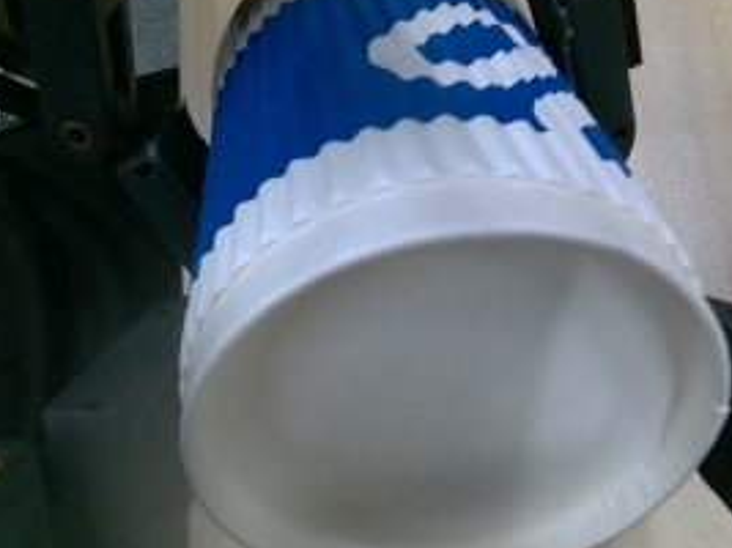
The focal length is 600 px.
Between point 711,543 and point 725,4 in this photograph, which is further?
point 725,4

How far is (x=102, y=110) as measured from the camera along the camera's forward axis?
96 millimetres

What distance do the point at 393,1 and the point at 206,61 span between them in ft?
0.489

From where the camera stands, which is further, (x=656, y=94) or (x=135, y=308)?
(x=135, y=308)

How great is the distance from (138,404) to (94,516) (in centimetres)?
1.2

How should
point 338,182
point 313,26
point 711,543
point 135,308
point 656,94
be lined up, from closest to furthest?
1. point 338,182
2. point 313,26
3. point 711,543
4. point 656,94
5. point 135,308

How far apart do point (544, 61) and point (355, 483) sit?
57mm

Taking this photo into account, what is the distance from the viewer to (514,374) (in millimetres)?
69

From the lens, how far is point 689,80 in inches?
6.43

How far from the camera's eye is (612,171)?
2.66 inches

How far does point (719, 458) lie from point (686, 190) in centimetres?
9.6

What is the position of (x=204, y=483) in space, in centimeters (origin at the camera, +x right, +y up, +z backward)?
(-1.6, -2.1, -6.0)

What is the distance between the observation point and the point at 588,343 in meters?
0.059

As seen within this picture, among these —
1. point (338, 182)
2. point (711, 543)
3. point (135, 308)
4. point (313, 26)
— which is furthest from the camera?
point (135, 308)

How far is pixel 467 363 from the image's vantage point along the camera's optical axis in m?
0.062

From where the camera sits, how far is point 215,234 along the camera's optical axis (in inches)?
2.44

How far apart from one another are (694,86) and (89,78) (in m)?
0.152

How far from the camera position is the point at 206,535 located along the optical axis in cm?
15.8

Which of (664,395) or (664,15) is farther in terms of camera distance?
(664,15)

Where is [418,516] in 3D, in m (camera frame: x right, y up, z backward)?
(0.007, -0.032, -0.078)

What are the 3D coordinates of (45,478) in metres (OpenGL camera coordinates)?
(-0.033, -0.021, -0.061)

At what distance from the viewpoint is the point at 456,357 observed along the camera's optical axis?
57mm

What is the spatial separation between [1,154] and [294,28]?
285 millimetres
